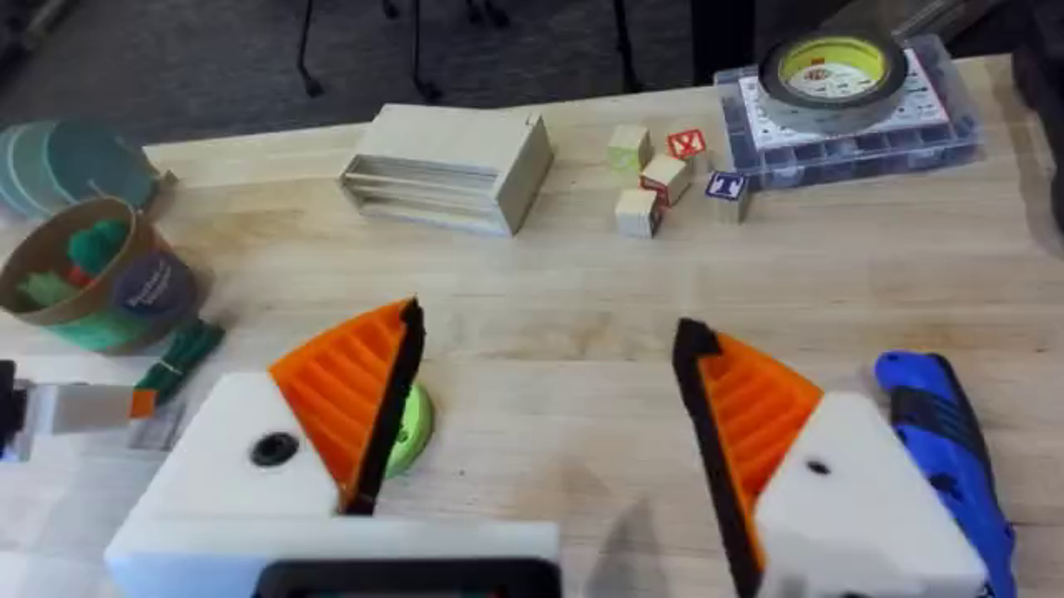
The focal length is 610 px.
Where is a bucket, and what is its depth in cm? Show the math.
Pixel: (135, 301)
Edges: (39, 226), (146, 344)
Span in the image = √((146 − 39)² + (344 − 226)²) = 159 px
Real span ≈ 15.9 cm
Distance = focal length × real span ÷ span in the image = 610 × 15.9 ÷ 159 = 61.0 cm
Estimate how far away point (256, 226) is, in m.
0.667
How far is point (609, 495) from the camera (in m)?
0.415
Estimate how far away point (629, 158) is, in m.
0.565
